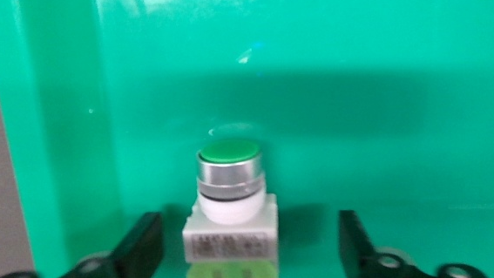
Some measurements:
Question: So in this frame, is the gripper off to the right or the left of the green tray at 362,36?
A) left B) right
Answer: A

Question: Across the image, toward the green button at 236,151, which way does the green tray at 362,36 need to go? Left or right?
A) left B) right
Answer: A

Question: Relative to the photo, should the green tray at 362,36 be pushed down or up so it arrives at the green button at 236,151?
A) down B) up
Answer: A

